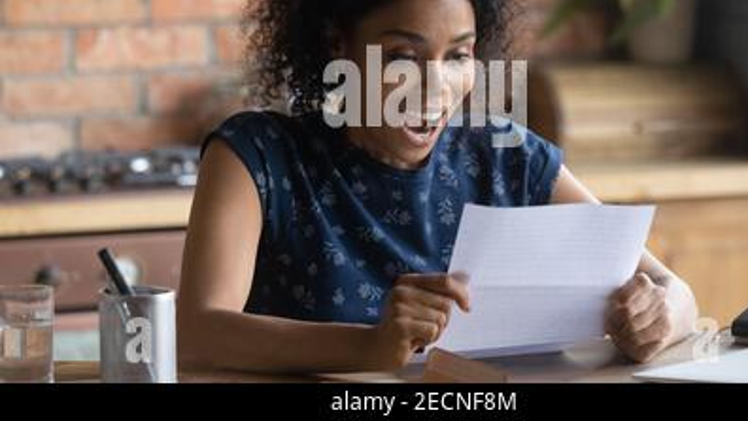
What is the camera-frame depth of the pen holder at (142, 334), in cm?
275.7
